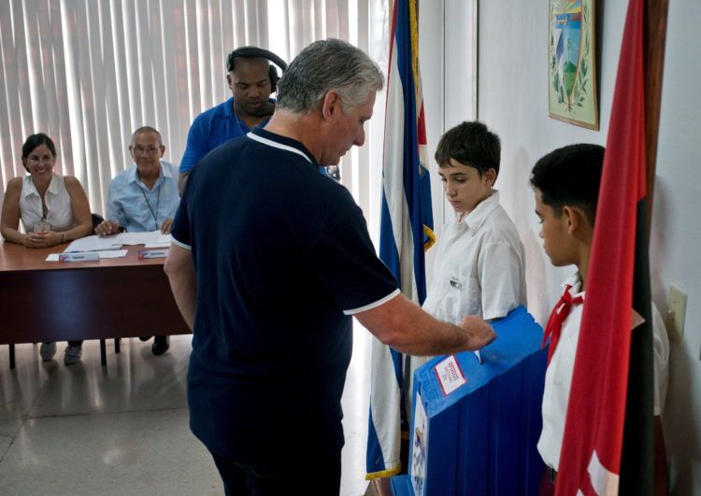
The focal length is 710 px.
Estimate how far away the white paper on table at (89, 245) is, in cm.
385.7
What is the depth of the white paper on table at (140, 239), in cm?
395.9
